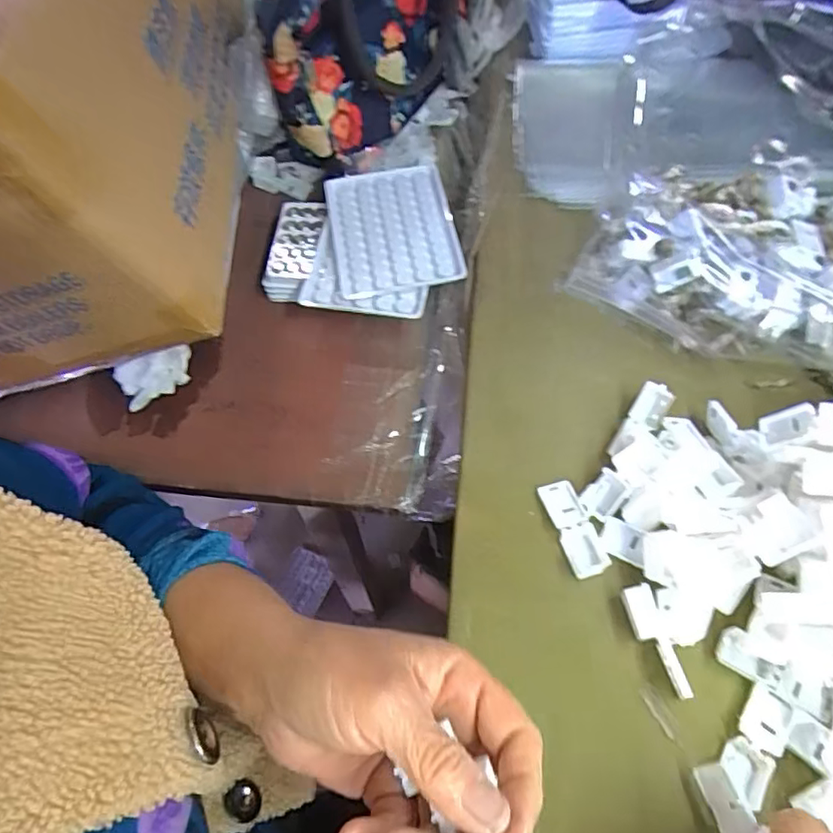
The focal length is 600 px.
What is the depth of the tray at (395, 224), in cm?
47.9
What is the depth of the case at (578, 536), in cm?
33.8
